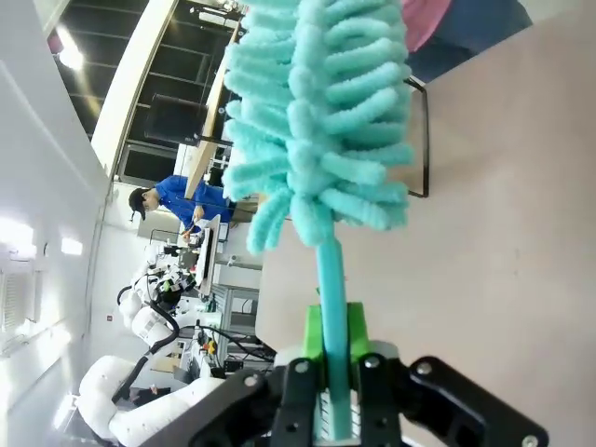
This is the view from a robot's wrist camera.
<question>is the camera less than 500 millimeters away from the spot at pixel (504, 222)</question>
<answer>Yes.</answer>
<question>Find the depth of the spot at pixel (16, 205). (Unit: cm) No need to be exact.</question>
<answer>218 centimeters.</answer>
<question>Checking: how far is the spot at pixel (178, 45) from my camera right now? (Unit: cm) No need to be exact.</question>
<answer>579 centimeters.</answer>
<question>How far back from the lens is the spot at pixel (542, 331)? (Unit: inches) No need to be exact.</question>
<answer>11 inches.</answer>
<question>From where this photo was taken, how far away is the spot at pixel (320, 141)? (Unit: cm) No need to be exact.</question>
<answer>11 centimeters.</answer>
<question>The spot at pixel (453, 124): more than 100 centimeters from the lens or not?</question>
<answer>No.</answer>
